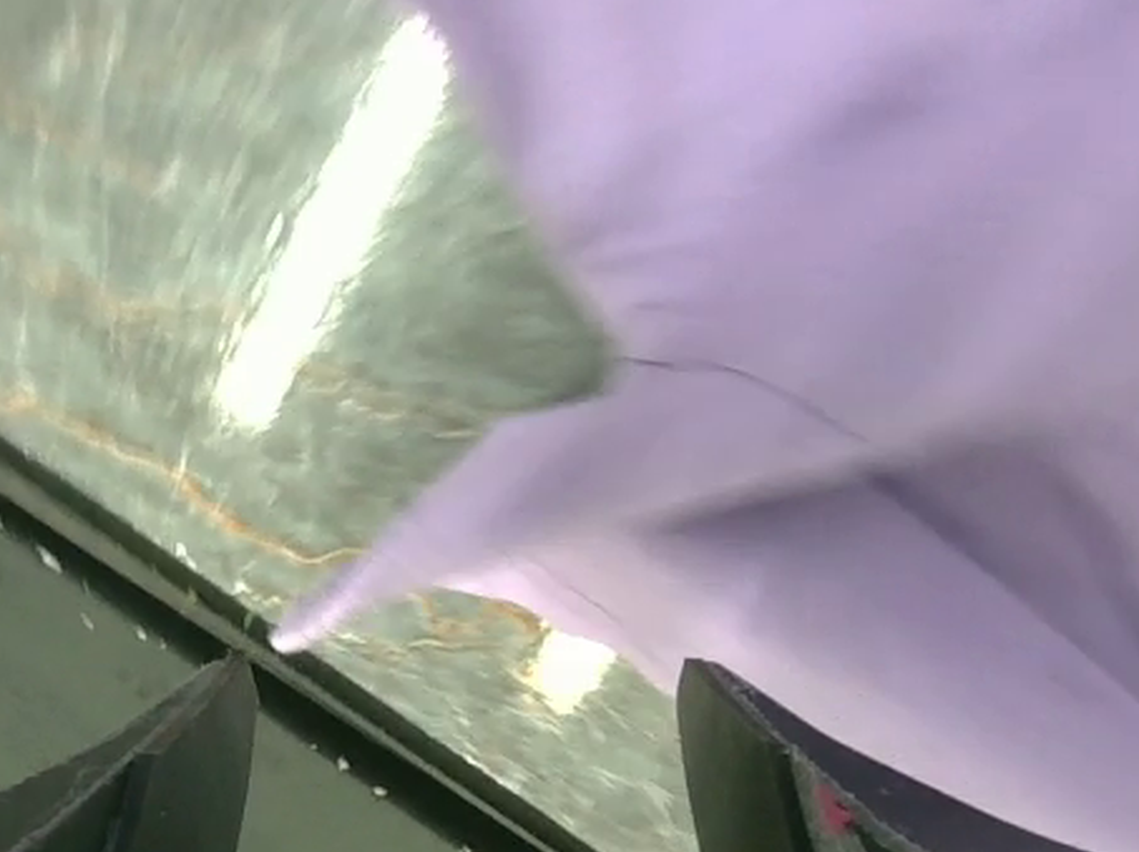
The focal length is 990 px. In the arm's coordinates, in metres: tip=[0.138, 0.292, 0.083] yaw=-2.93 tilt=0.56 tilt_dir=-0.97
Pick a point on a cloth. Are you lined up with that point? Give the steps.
Cloth: pixel (916, 227)
Spot straight below the gripper: (541, 531)
Offset right in the picture: about 0.068 m
Offset up in the picture: about 0.063 m
Picture right, in the arm's axes = (cos(yaw), sin(yaw)) = (cos(-2.93), sin(-2.93)) = (-0.978, -0.210)
Picture up, in the arm's axes = (-sin(yaw), cos(yaw)) = (0.210, -0.978)
Move = offset right * picture right + offset up * picture up = 0.068 * (-0.978, -0.210) + 0.063 * (0.210, -0.978) = (-0.053, -0.076) m
New position = tip + move = (0.138, 0.292) + (-0.053, -0.076) = (0.085, 0.216) m
Length of the move = sqrt((-0.053)^2 + (-0.076)^2) = 0.093 m
Lined up (within 0.02 m)? 0.093 >= 0.02, so no
